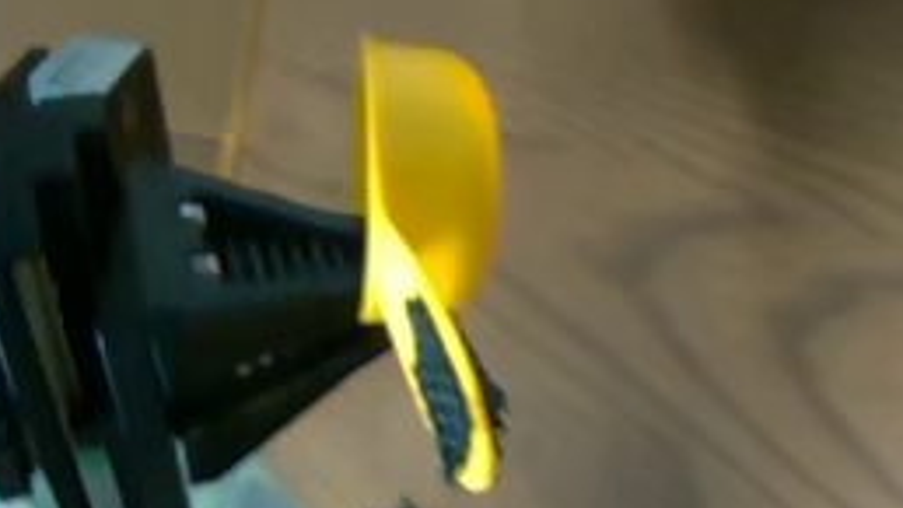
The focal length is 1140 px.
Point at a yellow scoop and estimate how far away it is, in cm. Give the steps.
Position in the image: (425, 96)
Edges: (366, 265), (489, 263)
Apparent size = sqrt((489 - 366)^2 + (265 - 263)^2) = 123 px
Actual size: about 2.7 cm
Depth = focal length * actual size / apparent size = 1140 * 2.7 / 123 = 25.0 cm
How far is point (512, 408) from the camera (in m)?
0.504
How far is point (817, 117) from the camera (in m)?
0.359
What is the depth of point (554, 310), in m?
0.481
